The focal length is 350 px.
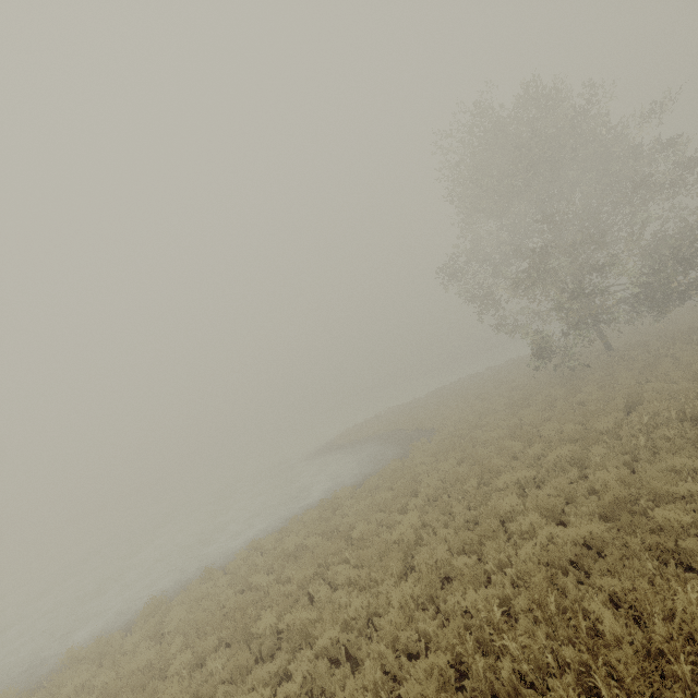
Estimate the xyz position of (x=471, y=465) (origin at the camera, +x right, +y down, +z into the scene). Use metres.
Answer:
(4.82, 4.56, 13.71)

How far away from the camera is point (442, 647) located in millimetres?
5871

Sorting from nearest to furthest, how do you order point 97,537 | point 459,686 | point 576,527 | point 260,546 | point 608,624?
1. point 608,624
2. point 459,686
3. point 576,527
4. point 260,546
5. point 97,537

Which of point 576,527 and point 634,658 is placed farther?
point 576,527

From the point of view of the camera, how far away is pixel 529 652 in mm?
5027

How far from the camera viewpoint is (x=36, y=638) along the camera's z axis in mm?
14352

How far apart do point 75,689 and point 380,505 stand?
936cm

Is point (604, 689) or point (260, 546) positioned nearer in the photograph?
point (604, 689)

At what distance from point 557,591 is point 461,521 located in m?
3.63

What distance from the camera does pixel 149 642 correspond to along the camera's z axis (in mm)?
9367

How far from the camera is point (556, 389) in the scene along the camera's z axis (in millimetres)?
19312

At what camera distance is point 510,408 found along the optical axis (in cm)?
1978

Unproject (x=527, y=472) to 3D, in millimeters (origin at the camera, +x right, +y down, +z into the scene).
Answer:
(5241, 3638, 10258)

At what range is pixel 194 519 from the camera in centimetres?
2505

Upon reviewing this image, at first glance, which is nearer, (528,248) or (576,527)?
(576,527)

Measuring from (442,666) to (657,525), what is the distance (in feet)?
16.4

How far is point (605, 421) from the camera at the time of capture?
12070 millimetres

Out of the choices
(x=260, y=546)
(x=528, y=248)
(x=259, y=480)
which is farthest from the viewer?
(x=259, y=480)

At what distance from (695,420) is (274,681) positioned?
13.0 meters

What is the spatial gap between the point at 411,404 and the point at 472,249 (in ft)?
54.5

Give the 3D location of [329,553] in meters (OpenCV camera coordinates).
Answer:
(-0.58, 6.22, 10.61)

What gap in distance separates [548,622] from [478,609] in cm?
135
